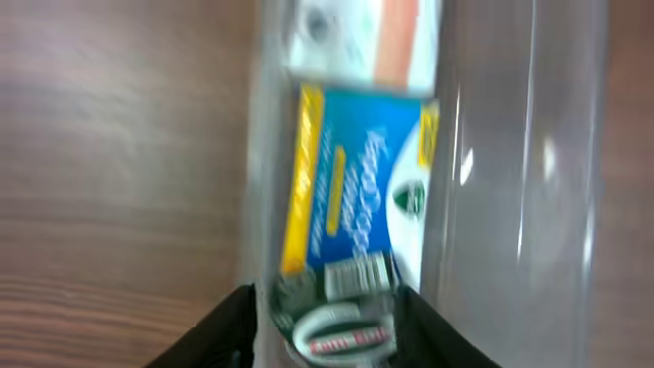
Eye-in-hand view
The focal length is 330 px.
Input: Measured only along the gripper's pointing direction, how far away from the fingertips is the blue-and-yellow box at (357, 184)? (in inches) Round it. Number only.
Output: 3
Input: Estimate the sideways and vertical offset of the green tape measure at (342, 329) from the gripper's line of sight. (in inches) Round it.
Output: right 0; down 2
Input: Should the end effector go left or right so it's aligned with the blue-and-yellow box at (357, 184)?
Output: right
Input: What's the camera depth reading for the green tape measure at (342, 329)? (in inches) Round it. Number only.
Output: 6
